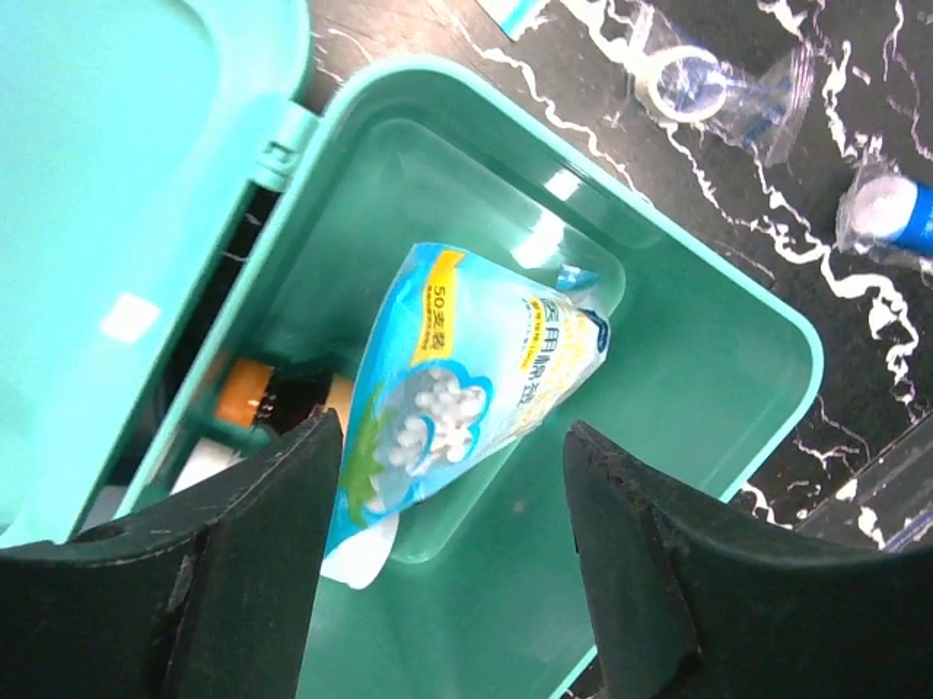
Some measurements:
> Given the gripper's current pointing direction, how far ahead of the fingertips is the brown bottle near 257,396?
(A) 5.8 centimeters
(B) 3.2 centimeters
(A) 5.8 centimeters
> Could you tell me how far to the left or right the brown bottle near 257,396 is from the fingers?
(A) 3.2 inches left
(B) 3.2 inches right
(A) 3.2 inches left
